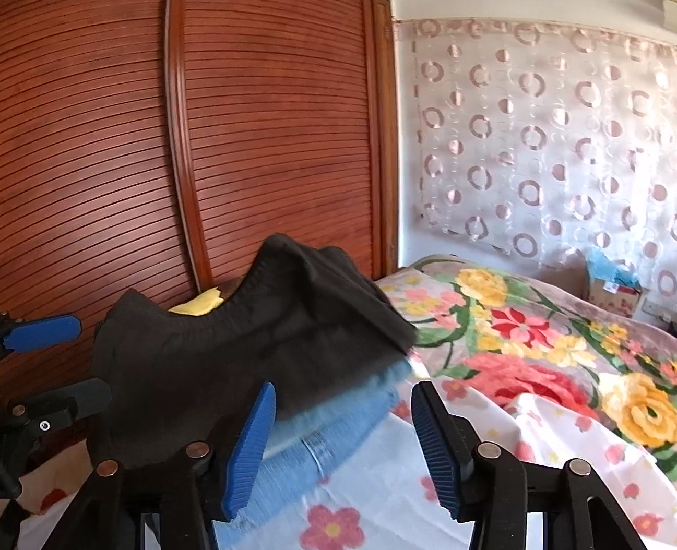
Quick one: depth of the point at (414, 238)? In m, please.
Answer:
2.29 metres
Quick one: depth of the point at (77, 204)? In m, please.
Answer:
0.59 metres
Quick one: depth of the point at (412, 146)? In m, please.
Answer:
2.05 metres
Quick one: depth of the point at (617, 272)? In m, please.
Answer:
1.25 metres
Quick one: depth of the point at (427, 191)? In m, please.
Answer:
2.10 metres
